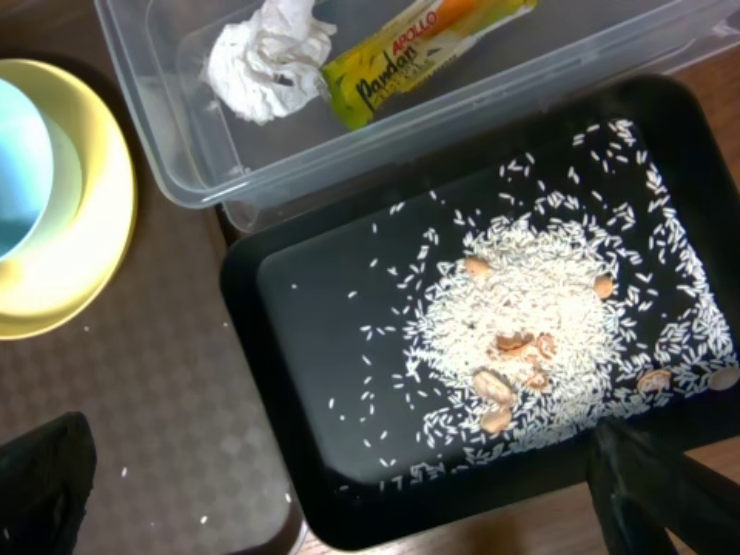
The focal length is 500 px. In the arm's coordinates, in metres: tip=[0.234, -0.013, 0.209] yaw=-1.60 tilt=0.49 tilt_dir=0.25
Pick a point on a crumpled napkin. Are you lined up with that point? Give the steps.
Crumpled napkin: at (265, 62)
Spot straight below the gripper: (387, 345)
Gap right in the image ≈ -0.067 m
Gap up in the image ≈ 0.162 m
Image right, in the arm's axes = (cos(yaw), sin(yaw)) = (cos(-1.60), sin(-1.60)) = (-0.029, -1.000)
Image up, in the arm's axes = (-sin(yaw), cos(yaw)) = (1.000, -0.029)
Move = gap right · image right + gap up · image up = -0.067 · (-0.029, -1.000) + 0.162 · (1.000, -0.029) = (0.164, 0.062) m
Goal = tip + move = (0.234, -0.013) + (0.164, 0.062) = (0.398, 0.049) m
Length of the move = √(0.164² + 0.062²) = 0.175 m
Lined up (within 0.02 m)? 0.175 ≥ 0.02, so no
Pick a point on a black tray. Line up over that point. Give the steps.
Black tray: at (307, 339)
Spot straight below the gripper: (387, 345)
Gap right in the image ≈ -0.050 m
Gap up in the image ≈ 0.002 m
Image right, in the arm's axes = (cos(yaw), sin(yaw)) = (cos(-1.60), sin(-1.60)) = (-0.029, -1.000)
Image up, in the arm's axes = (-sin(yaw), cos(yaw)) = (1.000, -0.029)
Move = gap right · image right + gap up · image up = -0.050 · (-0.029, -1.000) + 0.002 · (1.000, -0.029) = (0.003, 0.050) m
Goal = tip + move = (0.234, -0.013) + (0.003, 0.050) = (0.237, 0.037) m
Length of the move = √(0.003² + 0.050²) = 0.050 m
Already lined up (within 0.02 m)? 0.050 ≥ 0.02, so no
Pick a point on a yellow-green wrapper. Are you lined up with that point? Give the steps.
Yellow-green wrapper: at (424, 56)
Spot straight below the gripper: (387, 345)
Gap right in the image ≈ 0.022 m
Gap up in the image ≈ 0.168 m
Image right, in the arm's axes = (cos(yaw), sin(yaw)) = (cos(-1.60), sin(-1.60)) = (-0.029, -1.000)
Image up, in the arm's axes = (-sin(yaw), cos(yaw)) = (1.000, -0.029)
Move = gap right · image right + gap up · image up = 0.022 · (-0.029, -1.000) + 0.168 · (1.000, -0.029) = (0.167, -0.027) m
Goal = tip + move = (0.234, -0.013) + (0.167, -0.027) = (0.401, -0.040) m
Length of the move = √(0.167² + (-0.027)²) = 0.169 m
Lined up (within 0.02 m)? 0.169 ≥ 0.02, so no
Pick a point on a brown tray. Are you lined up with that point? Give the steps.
Brown tray: at (139, 447)
Spot straight below the gripper: (387, 345)
Gap right in the image ≈ -0.164 m
Gap up in the image ≈ -0.073 m
Image right, in the arm's axes = (cos(yaw), sin(yaw)) = (cos(-1.60), sin(-1.60)) = (-0.029, -1.000)
Image up, in the arm's axes = (-sin(yaw), cos(yaw)) = (1.000, -0.029)
Move = gap right · image right + gap up · image up = -0.164 · (-0.029, -1.000) + (-0.073) · (1.000, -0.029) = (-0.068, 0.166) m
Goal = tip + move = (0.234, -0.013) + (-0.068, 0.166) = (0.166, 0.153) m
Length of the move = √((-0.068)² + 0.166²) = 0.179 m
Lined up (within 0.02 m)? 0.179 ≥ 0.02, so no
